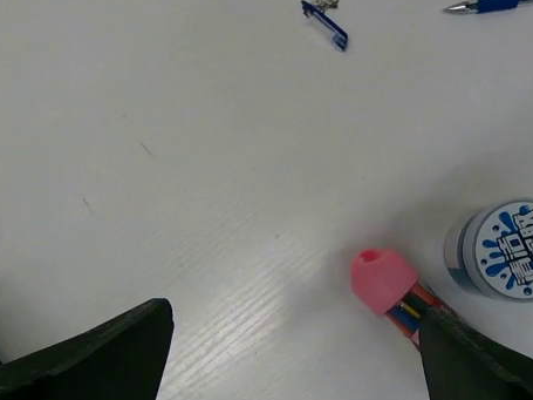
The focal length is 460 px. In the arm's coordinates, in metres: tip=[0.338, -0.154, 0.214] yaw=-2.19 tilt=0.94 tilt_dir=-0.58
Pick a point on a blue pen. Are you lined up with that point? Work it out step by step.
Blue pen: at (497, 2)
Where the gripper would land if lowered straight down: (318, 299)
Error right in the picture ~ 0.131 m
Error up in the picture ~ 0.222 m
Picture right, in the arm's axes = (cos(yaw), sin(yaw)) = (cos(-2.19), sin(-2.19)) = (-0.580, -0.814)
Picture up, in the arm's axes = (-sin(yaw), cos(yaw)) = (0.814, -0.580)
Move = error right * picture right + error up * picture up = 0.131 * (-0.580, -0.814) + 0.222 * (0.814, -0.580) = (0.105, -0.235) m
Goal = tip + move = (0.338, -0.154) + (0.105, -0.235) = (0.443, -0.389) m
Distance to move = sqrt(0.105**2 + (-0.235)**2) = 0.257 m
Lined up (within 0.02 m)? 0.257 >= 0.02, so no
